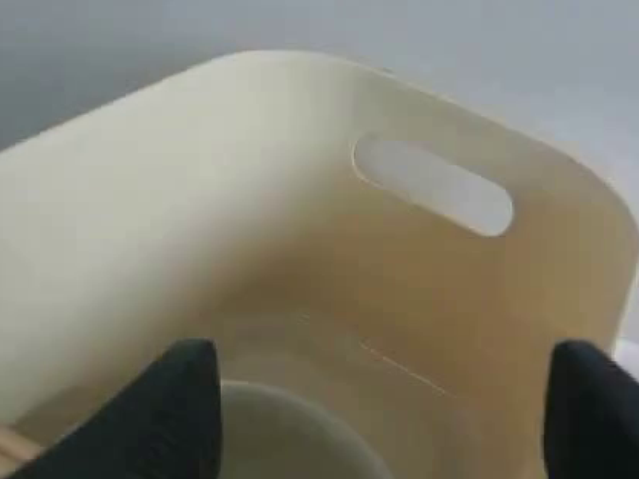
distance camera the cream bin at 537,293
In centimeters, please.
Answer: Roughly 30.0 cm.
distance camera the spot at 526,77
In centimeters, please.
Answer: Roughly 28.7 cm.
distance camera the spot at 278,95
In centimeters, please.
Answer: Roughly 31.5 cm.
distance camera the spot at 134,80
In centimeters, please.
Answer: Roughly 37.9 cm.
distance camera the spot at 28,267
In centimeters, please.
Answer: Roughly 24.7 cm.
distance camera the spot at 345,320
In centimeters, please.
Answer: Roughly 37.6 cm.
